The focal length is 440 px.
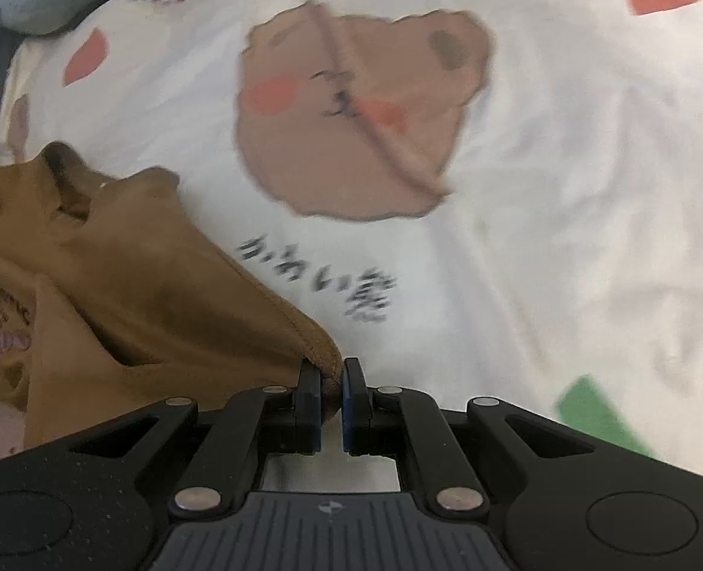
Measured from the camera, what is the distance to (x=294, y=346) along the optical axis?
0.147 m

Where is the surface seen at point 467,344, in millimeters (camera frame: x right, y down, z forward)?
(49, 25, 183)

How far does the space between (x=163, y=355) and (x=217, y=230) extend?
0.116m

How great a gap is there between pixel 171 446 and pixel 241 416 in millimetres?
15

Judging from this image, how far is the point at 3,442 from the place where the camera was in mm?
316

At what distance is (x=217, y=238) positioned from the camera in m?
0.266

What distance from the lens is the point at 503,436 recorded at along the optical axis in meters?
0.076

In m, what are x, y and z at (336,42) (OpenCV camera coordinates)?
(-0.009, -0.166, 0.276)

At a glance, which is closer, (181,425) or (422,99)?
(181,425)

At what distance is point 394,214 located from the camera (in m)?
0.219

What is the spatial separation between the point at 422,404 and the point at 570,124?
17.1 cm

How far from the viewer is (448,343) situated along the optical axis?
0.613 feet

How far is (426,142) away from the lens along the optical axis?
0.223m

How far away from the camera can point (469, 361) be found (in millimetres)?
180

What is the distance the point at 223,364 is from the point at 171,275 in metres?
0.042

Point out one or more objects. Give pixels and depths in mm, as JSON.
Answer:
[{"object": "bear-print sheet", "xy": [607, 194], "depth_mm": 175}, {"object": "brown garment", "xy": [110, 290], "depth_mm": 181}]

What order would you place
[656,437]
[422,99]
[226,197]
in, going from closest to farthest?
[656,437]
[422,99]
[226,197]

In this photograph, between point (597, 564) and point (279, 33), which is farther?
point (279, 33)
